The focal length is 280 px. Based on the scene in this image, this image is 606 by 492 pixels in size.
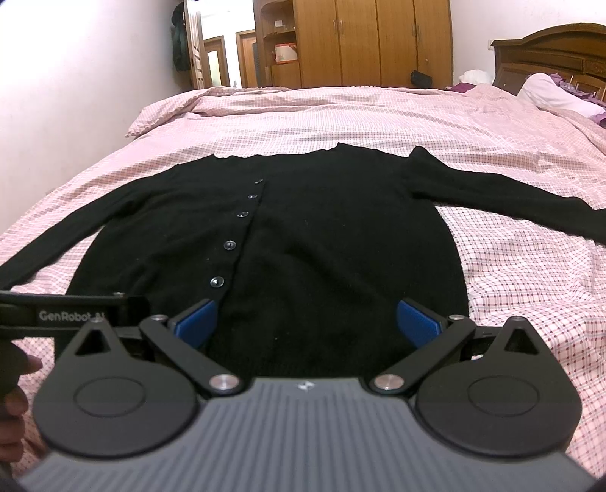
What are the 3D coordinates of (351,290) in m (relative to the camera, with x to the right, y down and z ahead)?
(0.033, 0.040, 0.204)

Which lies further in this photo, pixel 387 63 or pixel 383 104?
pixel 387 63

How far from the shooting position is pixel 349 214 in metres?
0.29

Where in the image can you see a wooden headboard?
(548, 53)

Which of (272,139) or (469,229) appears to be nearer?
(469,229)

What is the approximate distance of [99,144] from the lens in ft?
5.50

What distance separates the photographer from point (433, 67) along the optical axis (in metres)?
2.42

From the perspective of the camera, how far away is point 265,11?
8.301ft

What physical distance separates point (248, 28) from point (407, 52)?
198.4 centimetres

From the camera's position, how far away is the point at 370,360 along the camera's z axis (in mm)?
160

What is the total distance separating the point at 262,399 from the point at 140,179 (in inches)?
21.21

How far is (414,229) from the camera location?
10.11 inches

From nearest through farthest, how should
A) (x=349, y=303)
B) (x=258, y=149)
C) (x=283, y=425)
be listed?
1. (x=283, y=425)
2. (x=349, y=303)
3. (x=258, y=149)

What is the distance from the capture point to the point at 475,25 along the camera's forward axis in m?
1.71

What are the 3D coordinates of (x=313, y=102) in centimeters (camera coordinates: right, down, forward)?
(2.3, -51.8, 101.4)

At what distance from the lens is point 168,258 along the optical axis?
250mm

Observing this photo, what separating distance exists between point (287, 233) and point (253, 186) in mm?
138

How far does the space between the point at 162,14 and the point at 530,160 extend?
3.51 meters
